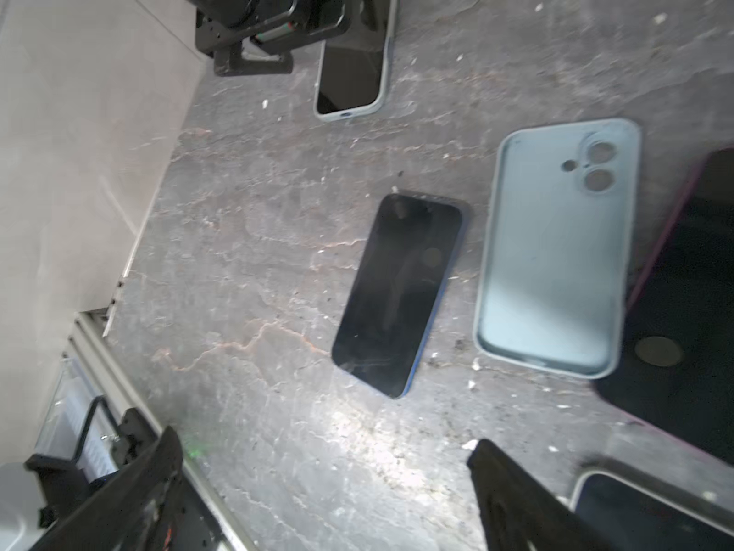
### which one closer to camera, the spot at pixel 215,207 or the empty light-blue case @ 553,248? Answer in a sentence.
When the spot at pixel 215,207 and the empty light-blue case @ 553,248 are compared by distance to the camera, the closer is the empty light-blue case @ 553,248.

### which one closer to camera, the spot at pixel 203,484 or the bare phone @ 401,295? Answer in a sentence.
When the spot at pixel 203,484 and the bare phone @ 401,295 are compared by distance to the camera, the closer is the bare phone @ 401,295.

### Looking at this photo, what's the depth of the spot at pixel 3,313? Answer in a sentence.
From the lens, the spot at pixel 3,313 is about 374 millimetres away.

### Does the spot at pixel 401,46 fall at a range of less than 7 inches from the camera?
No.

